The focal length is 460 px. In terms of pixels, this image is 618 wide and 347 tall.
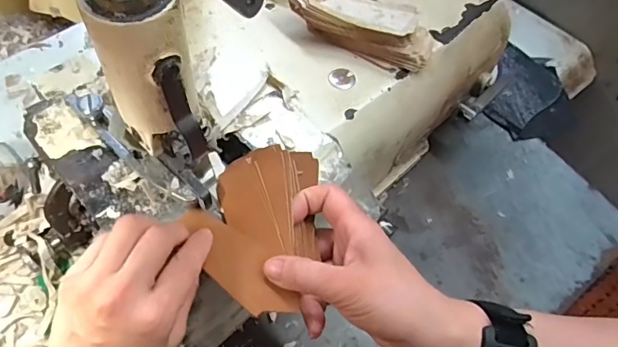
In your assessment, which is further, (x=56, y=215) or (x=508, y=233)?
(x=508, y=233)

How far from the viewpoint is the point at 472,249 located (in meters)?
0.504

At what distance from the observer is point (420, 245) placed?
49.8cm

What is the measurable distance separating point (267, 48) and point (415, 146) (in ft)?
0.657

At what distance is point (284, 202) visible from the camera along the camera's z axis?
0.320 metres

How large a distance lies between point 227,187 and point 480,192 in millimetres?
320

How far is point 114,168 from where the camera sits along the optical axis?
0.346 metres

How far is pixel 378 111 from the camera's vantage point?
41.6cm

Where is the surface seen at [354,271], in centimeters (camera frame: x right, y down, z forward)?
(2.6, 5.9, 27.9)

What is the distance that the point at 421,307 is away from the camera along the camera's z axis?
0.277 metres

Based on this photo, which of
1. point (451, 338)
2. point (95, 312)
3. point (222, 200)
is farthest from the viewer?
point (222, 200)

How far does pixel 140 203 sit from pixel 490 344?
25.1 centimetres

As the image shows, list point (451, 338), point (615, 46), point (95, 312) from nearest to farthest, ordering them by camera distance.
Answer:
1. point (95, 312)
2. point (451, 338)
3. point (615, 46)

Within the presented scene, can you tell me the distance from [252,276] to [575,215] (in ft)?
1.327

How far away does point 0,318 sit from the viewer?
406 mm

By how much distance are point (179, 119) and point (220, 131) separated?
4.27 inches

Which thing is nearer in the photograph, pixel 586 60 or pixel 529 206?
pixel 529 206

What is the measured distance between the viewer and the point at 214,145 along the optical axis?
37.0 centimetres

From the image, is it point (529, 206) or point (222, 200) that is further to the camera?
point (529, 206)

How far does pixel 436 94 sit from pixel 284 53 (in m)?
0.156

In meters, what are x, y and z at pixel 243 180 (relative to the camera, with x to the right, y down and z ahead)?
(-0.049, 0.005, 0.339)

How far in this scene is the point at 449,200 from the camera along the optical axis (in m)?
0.533

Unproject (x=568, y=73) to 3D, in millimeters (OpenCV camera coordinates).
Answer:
(328, -127, 624)
